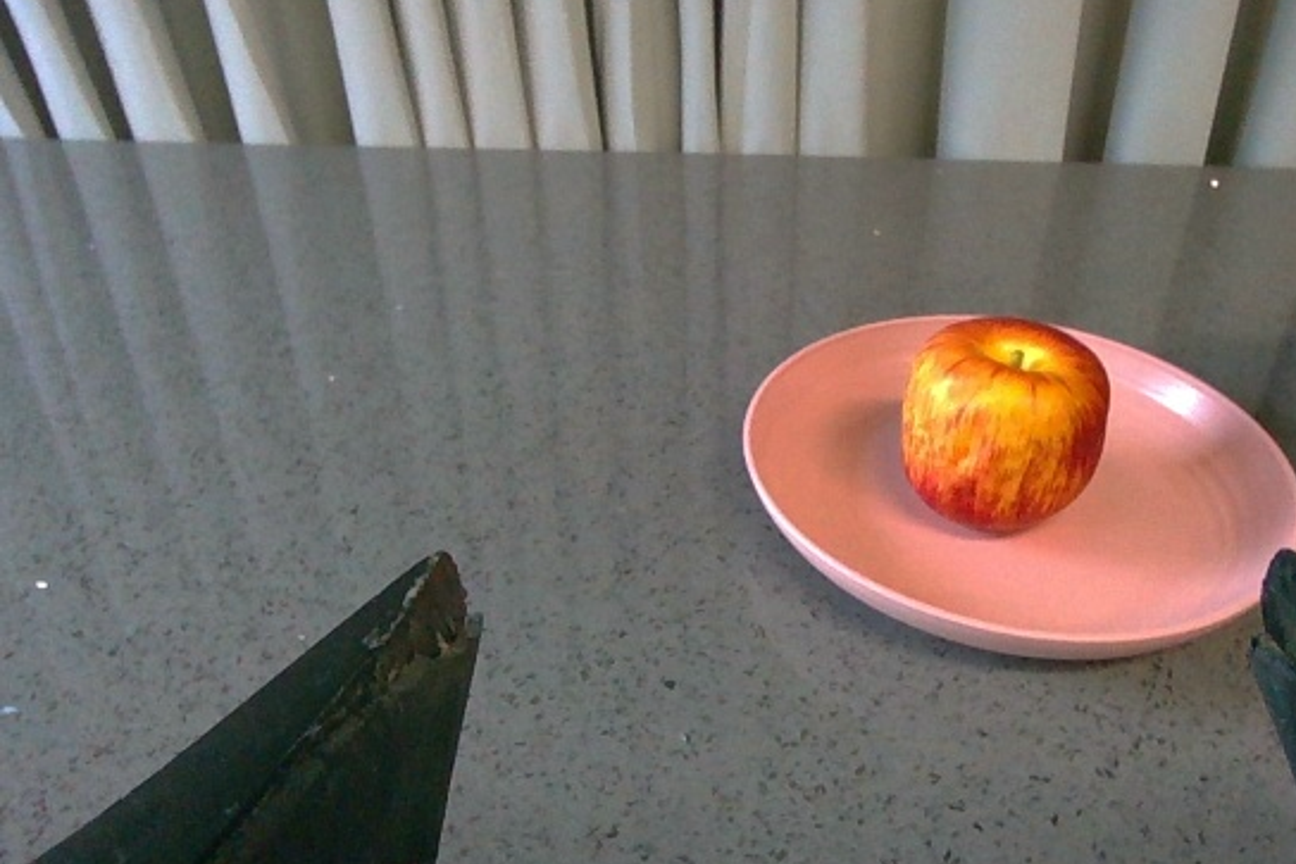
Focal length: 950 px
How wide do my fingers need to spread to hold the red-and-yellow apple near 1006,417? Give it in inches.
Somewhere near 2.6 in.

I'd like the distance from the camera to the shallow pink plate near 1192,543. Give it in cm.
I'd say 33.0 cm.

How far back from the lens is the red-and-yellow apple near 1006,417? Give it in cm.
29.8 cm.

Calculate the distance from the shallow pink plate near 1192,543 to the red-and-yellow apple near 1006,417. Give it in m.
Close to 0.092 m.

